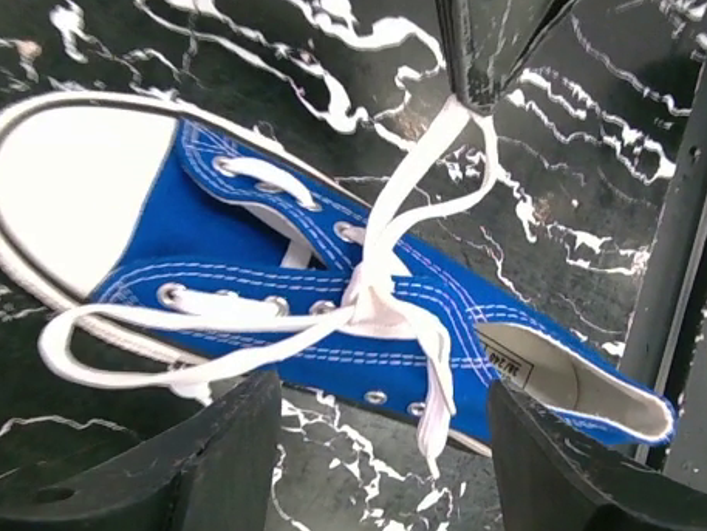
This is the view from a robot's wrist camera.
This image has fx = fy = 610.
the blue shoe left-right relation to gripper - left
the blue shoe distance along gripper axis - 6.5 centimetres
